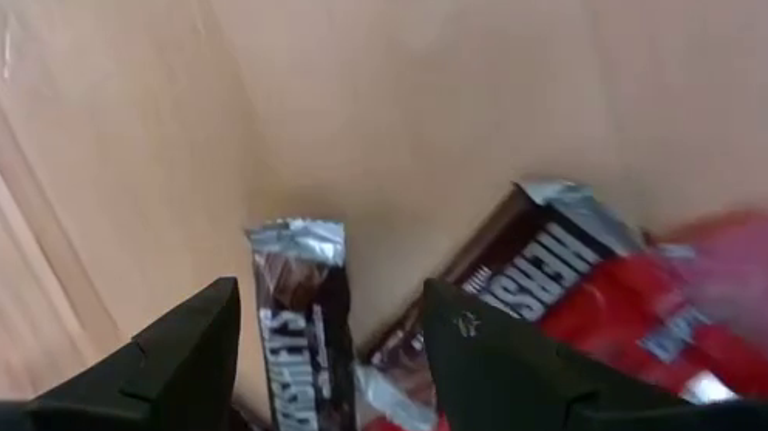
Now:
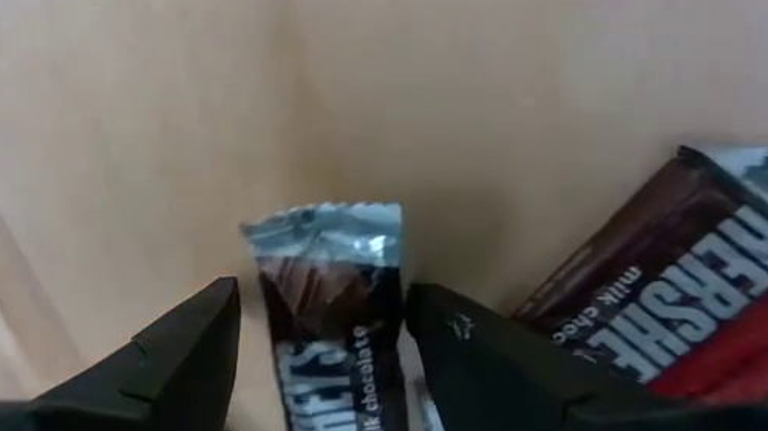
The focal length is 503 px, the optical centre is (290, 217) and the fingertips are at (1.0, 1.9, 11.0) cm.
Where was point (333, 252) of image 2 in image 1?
[300, 252]
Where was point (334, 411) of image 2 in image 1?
[297, 363]
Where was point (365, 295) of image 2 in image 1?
[318, 283]
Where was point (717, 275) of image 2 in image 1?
[541, 272]
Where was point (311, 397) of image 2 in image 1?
[281, 351]
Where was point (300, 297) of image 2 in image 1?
[276, 280]
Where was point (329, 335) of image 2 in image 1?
[295, 308]
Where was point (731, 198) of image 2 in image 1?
[545, 217]
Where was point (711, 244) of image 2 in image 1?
[535, 250]
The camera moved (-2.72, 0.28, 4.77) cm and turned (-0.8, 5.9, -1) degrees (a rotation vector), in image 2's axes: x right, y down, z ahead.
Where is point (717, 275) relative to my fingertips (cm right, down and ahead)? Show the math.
Same point in image 1: (541, 272)
Lens distortion: small
With the camera's turn undone = (541, 272) rotated by (0.8, -5.9, 1) degrees = (478, 266)
Shift in x = 478 - 717 = -239 px
Pixels from centre = 478 - 290 = 188 px
Depth = (focal length * move right - pixels from centre * move ahead) / shift = (503 * (-2.72) - 188 * 4.77) / (-239) = (-1368.16 - 896.76) / (-239) = -2264.92 / (-239) = 9.5 cm
Right of the camera = (x - centre x) * depth / focal length = (717 - 290) * 9.5 / 503 = 8.1 cm
Down from the camera = (y - centre y) * depth / focal length = (275 - 217) * 9.5 / 503 = 1.1 cm
Offset = (right, down, depth) - fingertips = (8.1, 1.1, 9.5) - (1.0, 1.9, 11.0) = (7.1, -0.8, -1.5) cm
Would closing now pinch that exact spot? no
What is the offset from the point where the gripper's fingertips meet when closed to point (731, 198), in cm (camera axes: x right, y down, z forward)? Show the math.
Same point in image 1: (545, 217)
Lens distortion: small
With the camera's turn undone = (545, 217) rotated by (0.8, -5.9, 1) degrees = (483, 214)
Shift in x = 483 - 731 = -248 px
Pixels from centre = 483 - 290 = 193 px
Depth = (focal length * move right - pixels from centre * move ahead) / shift = (503 * (-2.72) - 193 * 4.77) / (-248) = (-1368.16 - 920.61) / (-248) = -2288.77 / (-248) = 9.2 cm
Right of the camera = (x - centre x) * depth / focal length = (731 - 290) * 9.2 / 503 = 8.1 cm
Down from the camera = (y - centre y) * depth / focal length = (198 - 217) * 9.2 / 503 = -0.3 cm
Offset = (right, down, depth) - fingertips = (8.1, -0.3, 9.2) - (1.0, 1.9, 11.0) = (7.1, -2.2, -1.8) cm
Would closing now pinch that exact spot? no
